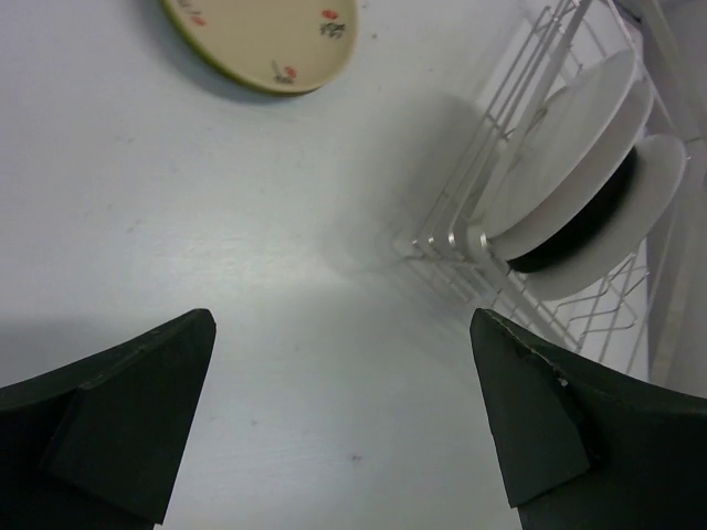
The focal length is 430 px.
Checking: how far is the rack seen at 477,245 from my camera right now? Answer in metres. 0.294 m
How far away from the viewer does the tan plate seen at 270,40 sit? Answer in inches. 11.9 in
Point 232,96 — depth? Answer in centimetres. 30.6 cm
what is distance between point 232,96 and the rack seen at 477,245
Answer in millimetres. 202 mm
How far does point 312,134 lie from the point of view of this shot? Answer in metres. 0.340 m
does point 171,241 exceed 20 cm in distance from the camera yes
